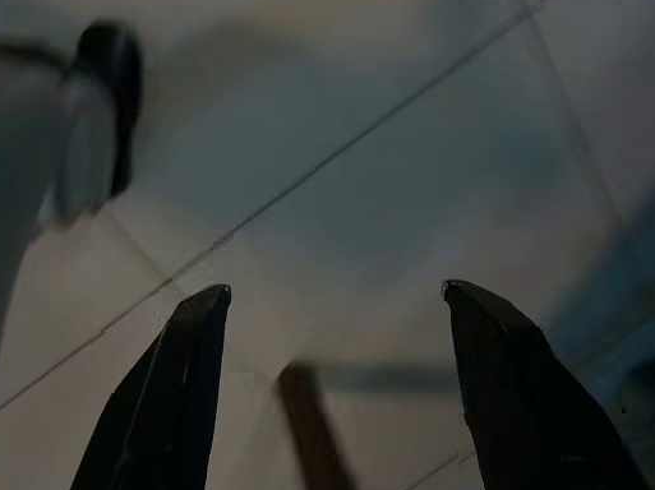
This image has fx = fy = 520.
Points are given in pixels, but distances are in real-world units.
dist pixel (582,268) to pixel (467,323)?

86.1 cm.

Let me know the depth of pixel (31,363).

67.0 cm.

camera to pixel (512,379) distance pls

8.3 cm.

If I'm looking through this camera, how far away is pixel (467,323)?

10.6 cm.

